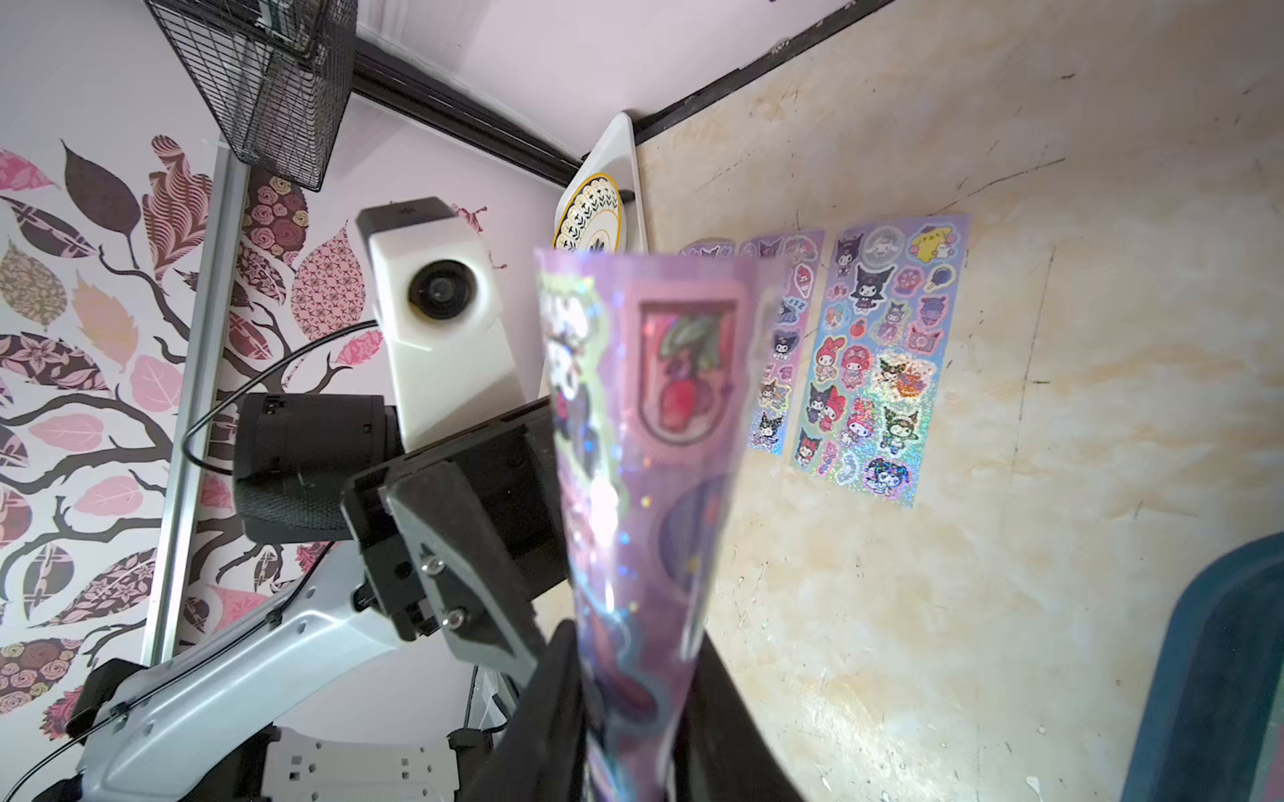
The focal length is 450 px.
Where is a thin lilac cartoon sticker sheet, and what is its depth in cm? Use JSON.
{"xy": [898, 262], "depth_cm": 30.0}
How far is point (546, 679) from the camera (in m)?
0.075
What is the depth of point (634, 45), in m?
0.512
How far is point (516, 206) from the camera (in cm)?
77.9
